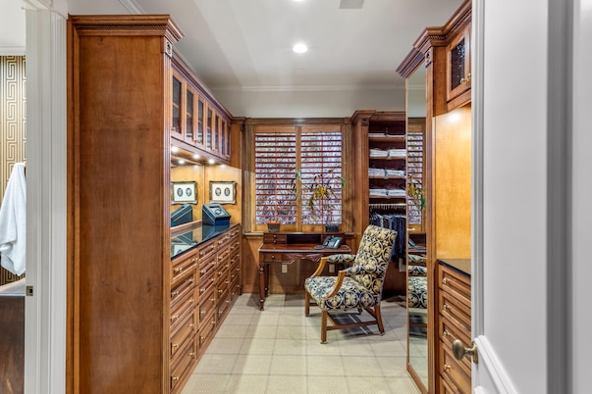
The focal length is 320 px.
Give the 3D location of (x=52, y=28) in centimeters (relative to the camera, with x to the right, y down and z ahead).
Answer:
(-129, -89, 172)

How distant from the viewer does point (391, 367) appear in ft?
8.43

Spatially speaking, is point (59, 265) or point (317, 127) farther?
point (317, 127)

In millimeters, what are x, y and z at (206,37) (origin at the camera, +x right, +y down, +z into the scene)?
(-842, -1503, 3034)

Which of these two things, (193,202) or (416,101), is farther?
(193,202)

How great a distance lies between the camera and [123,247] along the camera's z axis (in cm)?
190

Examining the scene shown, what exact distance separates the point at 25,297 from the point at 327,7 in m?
2.80

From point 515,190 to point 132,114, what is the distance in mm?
1945

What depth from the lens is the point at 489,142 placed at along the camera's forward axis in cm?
82

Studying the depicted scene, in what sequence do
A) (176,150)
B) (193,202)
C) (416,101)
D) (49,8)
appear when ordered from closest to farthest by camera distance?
(49,8) → (416,101) → (176,150) → (193,202)

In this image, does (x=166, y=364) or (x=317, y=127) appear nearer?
(x=166, y=364)

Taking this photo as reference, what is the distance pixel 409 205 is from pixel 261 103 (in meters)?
2.74

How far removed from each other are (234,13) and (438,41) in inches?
63.9

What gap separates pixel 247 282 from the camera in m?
4.31

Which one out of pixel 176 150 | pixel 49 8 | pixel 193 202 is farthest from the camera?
pixel 193 202

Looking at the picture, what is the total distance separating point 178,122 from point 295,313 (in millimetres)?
2467

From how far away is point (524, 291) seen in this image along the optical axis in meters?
0.61

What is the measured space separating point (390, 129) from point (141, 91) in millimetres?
3337

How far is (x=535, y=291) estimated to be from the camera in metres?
0.56

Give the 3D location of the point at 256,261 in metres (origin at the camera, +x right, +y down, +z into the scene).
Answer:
(-0.52, 0.86, 4.28)

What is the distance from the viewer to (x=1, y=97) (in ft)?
9.64

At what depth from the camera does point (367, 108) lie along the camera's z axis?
441 centimetres

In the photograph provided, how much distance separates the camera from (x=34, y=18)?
1.68 metres
